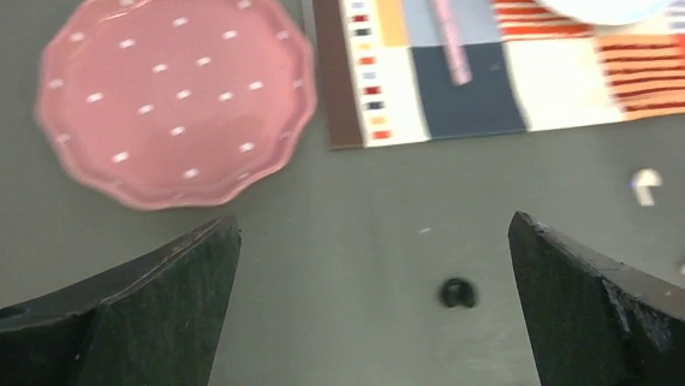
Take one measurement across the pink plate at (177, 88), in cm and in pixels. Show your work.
Physical span ~ 19.7 cm
Opposite edges: (38, 99), (313, 80)
Apparent span = sqrt((313 - 38)**2 + (99 - 80)**2) = 276 px
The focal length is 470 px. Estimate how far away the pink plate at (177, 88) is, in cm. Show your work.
Depth = focal length * physical span / apparent span = 470 * 19.7 / 276 = 33.5 cm
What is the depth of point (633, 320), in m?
0.078
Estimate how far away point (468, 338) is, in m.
0.348
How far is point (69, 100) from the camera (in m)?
0.341
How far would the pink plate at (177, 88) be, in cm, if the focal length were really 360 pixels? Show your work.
Depth = focal length * physical span / apparent span = 360 * 19.7 / 276 = 25.7 cm
